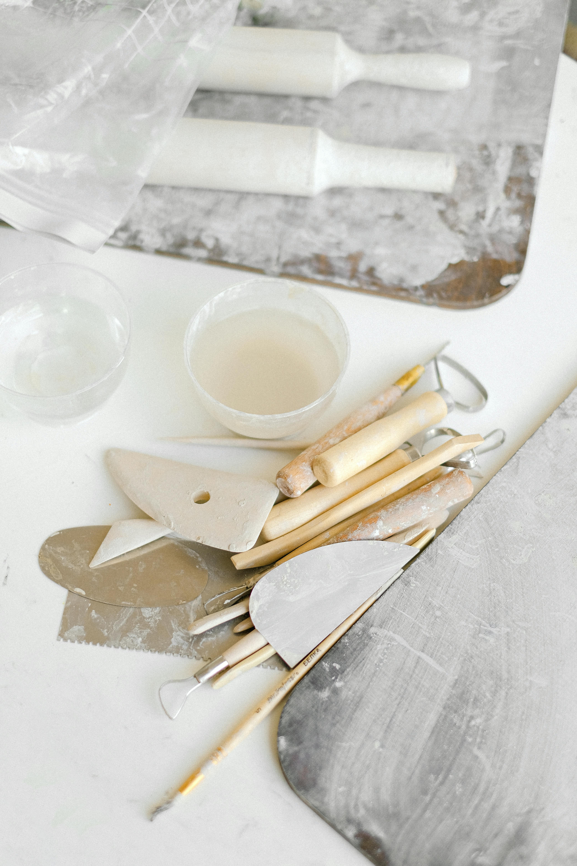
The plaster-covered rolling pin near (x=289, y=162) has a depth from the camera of 24in.
